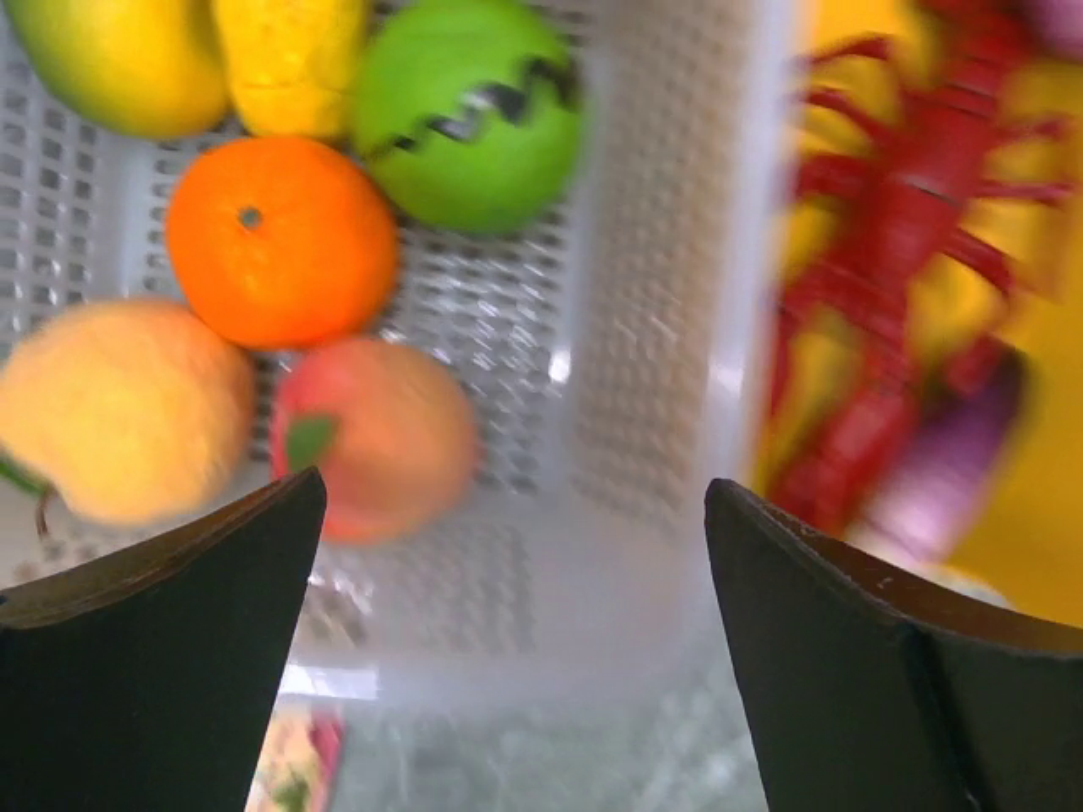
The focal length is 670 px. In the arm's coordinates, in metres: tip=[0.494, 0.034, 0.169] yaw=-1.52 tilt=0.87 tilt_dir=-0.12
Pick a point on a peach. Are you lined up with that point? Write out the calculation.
Peach: at (378, 413)
Going straight down, the gripper lands at: (476, 454)
Gap right in the image ≈ -0.033 m
Gap up in the image ≈ 0.015 m
Image right, in the arm's axes = (cos(yaw), sin(yaw)) = (cos(-1.52), sin(-1.52)) = (0.051, -0.999)
Image up, in the arm's axes = (-sin(yaw), cos(yaw)) = (0.999, 0.051)
Move = gap right × image right + gap up × image up = -0.033 × (0.051, -0.999) + 0.015 × (0.999, 0.051) = (0.013, 0.034) m
Goal = tip + move = (0.494, 0.034) + (0.013, 0.034) = (0.507, 0.068) m
Distance to move = √(0.013² + 0.034²) = 0.036 m
Lined up (within 0.02 m)? 0.036 ≥ 0.02, so no
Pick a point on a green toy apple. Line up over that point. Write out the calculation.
Green toy apple: at (467, 100)
Going straight down, the gripper lands at: (476, 454)
Gap right in the image ≈ -0.006 m
Gap up in the image ≈ 0.112 m
Image right, in the arm's axes = (cos(yaw), sin(yaw)) = (cos(-1.52), sin(-1.52)) = (0.051, -0.999)
Image up, in the arm's axes = (-sin(yaw), cos(yaw)) = (0.999, 0.051)
Move = gap right × image right + gap up × image up = -0.006 × (0.051, -0.999) + 0.112 × (0.999, 0.051) = (0.112, 0.012) m
Goal = tip + move = (0.494, 0.034) + (0.112, 0.012) = (0.606, 0.046) m
Distance to move = √(0.112² + 0.012²) = 0.113 m
Lined up already (within 0.02 m)? 0.113 ≥ 0.02, so no
